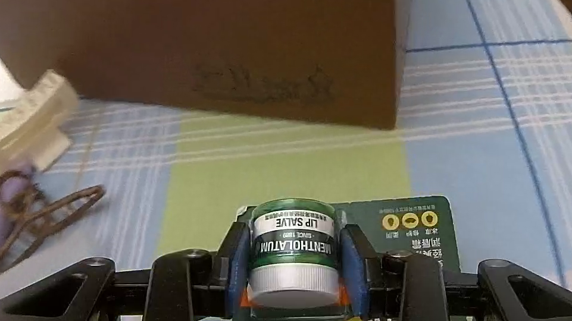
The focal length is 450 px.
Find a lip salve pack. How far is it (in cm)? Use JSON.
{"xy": [293, 252], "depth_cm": 12.5}
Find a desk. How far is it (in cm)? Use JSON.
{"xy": [505, 133], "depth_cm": 26.0}
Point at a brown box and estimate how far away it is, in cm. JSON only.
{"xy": [237, 50], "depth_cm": 25.3}
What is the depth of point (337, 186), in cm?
25.9
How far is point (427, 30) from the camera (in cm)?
32.8
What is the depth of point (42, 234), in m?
0.258
